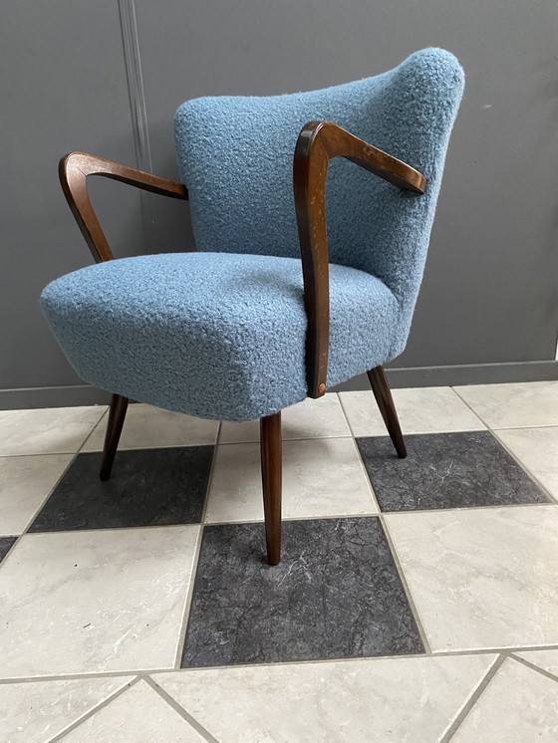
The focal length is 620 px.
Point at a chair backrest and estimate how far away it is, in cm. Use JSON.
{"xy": [355, 196], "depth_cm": 120.3}
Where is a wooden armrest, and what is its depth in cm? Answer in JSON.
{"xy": [315, 223], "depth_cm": 91.2}
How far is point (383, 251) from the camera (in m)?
1.14
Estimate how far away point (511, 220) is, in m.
1.69
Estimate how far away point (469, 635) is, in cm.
93.3
